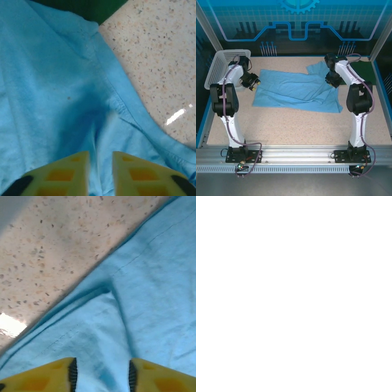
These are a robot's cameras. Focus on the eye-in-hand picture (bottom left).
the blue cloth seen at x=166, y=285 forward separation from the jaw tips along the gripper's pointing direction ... 0.080 metres
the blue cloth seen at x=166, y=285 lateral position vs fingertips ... right by 0.058 metres
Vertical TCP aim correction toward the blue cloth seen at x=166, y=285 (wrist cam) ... up
